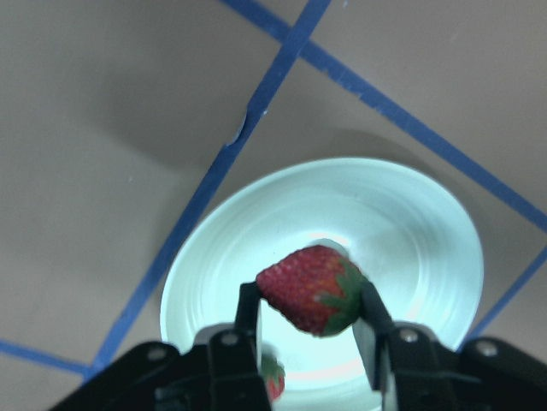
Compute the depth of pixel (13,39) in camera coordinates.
Its depth is about 17.6 centimetres.
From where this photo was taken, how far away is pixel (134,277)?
Looks like 23.2 centimetres.
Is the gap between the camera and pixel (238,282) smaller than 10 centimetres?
Nope.
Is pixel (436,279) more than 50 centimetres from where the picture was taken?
Nope.
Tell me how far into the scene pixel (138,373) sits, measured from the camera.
9.5 centimetres, roughly.
